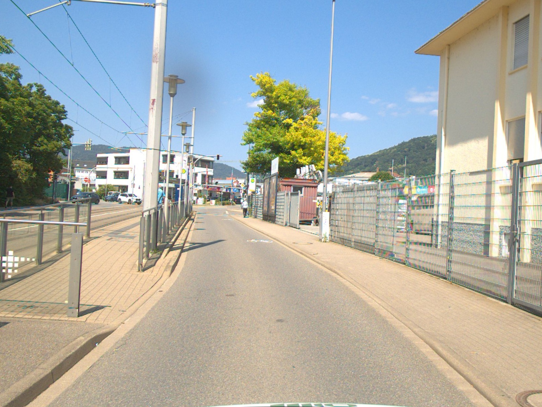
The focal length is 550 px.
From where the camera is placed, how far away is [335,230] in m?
20.7

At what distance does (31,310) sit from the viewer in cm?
682

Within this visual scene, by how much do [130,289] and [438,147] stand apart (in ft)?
48.9

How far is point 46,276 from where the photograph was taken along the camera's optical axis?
30.7 feet

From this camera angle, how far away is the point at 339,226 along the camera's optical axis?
2060 cm

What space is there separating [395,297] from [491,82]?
1055 cm

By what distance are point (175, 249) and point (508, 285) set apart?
30.1ft

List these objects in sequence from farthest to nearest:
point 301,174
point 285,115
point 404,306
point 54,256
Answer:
point 285,115 → point 301,174 → point 54,256 → point 404,306

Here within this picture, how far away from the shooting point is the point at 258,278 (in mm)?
10806

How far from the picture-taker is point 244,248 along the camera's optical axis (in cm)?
1763

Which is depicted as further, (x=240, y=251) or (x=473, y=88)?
(x=473, y=88)

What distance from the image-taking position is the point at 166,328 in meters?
6.41

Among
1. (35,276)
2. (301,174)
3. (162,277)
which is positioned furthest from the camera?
(301,174)

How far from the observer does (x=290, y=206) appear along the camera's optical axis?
111ft

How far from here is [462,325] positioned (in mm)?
6871

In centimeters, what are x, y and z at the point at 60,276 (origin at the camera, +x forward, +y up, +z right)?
(945, -118, -360)

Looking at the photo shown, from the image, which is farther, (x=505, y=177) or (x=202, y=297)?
(x=505, y=177)

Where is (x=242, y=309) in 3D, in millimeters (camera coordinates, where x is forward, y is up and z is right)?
(7794, -1433, -406)

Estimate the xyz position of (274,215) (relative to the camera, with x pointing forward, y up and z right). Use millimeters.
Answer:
(38429, -832, 219)

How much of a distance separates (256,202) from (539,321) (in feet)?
142

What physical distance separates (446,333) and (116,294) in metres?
4.85

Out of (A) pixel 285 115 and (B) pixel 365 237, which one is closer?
(B) pixel 365 237

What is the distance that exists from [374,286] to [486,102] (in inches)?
383
